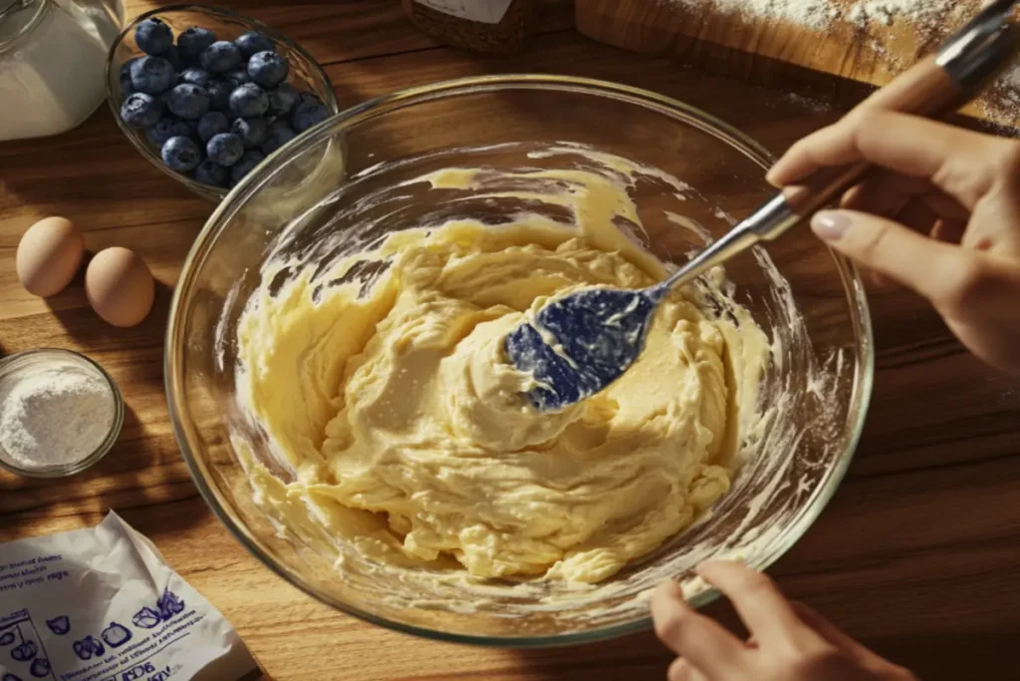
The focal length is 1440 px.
Q1. Depth reading at the brown egg at (49, 255)? [centimetres]
A1. 82 centimeters

Q2. What distance separates the second brown egg at (120, 286) from the brown egg at (49, 255)? [centimetres]
A2. 5 centimeters

Q3. For the log: distance between pixel (30, 498) and pixel (432, 226)? [centimetres]
A3. 27 centimeters

Q4. Estimate depth: the second brown egg at (120, 286). [centimetres]
A4. 82 centimeters

